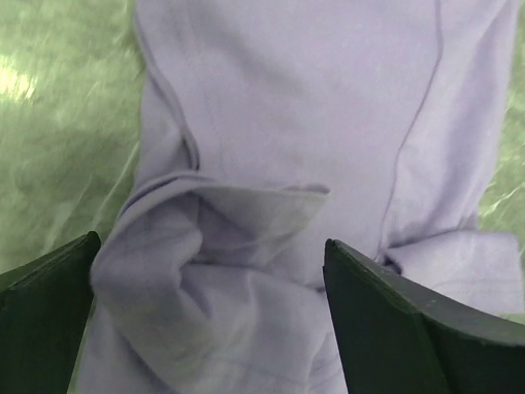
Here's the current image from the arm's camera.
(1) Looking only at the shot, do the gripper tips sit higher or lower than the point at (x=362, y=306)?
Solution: higher
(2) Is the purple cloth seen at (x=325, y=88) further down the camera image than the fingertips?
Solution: no
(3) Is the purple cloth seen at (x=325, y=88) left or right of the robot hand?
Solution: right
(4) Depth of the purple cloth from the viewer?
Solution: 19.6 centimeters
